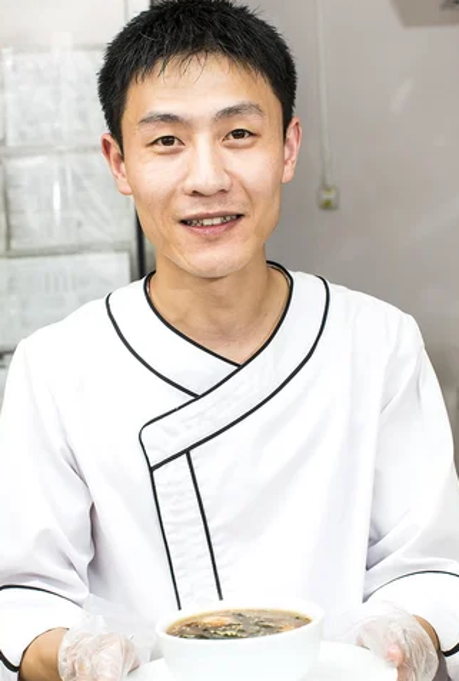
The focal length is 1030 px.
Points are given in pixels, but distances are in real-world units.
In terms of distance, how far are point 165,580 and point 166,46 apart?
2.00ft

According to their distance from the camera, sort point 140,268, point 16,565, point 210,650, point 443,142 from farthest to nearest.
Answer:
1. point 443,142
2. point 140,268
3. point 16,565
4. point 210,650

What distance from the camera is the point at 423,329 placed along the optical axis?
3.69m

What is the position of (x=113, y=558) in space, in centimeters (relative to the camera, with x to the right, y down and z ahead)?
(-14, 26, 121)

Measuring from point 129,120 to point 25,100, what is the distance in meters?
1.54

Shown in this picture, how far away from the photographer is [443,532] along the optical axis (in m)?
1.19

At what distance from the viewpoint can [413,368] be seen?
1.26 metres

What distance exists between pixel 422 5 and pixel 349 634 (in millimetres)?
3000

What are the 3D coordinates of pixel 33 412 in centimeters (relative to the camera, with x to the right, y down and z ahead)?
(-23, 8, 120)

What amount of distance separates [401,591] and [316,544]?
4.2 inches

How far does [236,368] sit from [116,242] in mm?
1495

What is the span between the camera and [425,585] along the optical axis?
1.16 m

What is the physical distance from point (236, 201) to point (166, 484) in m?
0.33

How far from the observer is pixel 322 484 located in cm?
120

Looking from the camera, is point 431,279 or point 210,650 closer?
point 210,650

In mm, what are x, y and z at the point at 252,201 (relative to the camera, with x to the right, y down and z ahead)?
(26, -157, 1166)

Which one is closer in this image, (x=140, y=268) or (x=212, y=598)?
(x=212, y=598)

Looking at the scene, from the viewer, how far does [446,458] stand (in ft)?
4.00

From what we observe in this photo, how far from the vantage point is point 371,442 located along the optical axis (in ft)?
3.98

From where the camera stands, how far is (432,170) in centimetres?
365

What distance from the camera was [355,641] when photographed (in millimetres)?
1040

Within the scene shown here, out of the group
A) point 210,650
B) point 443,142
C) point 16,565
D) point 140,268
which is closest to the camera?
point 210,650

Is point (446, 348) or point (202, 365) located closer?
point (202, 365)
